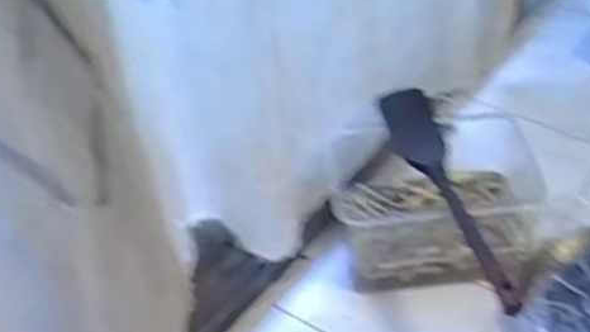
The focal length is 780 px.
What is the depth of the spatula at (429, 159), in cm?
78.1
